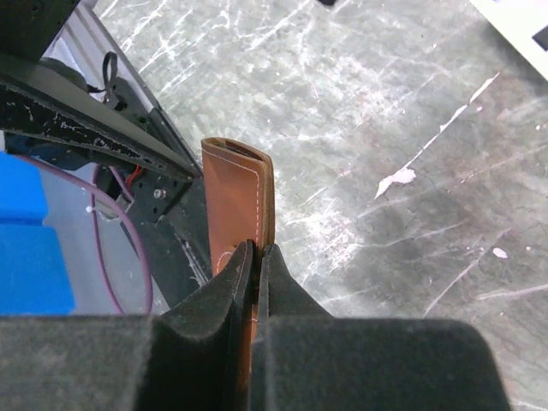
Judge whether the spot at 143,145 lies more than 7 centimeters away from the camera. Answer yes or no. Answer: Yes.
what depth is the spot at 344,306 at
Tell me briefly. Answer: Close to 28.9 centimeters.
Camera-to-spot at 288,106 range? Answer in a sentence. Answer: That's 33.5 centimeters.
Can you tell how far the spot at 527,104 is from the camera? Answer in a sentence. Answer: It's 23.5 centimeters away.
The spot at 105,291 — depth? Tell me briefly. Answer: About 45.2 centimeters from the camera.
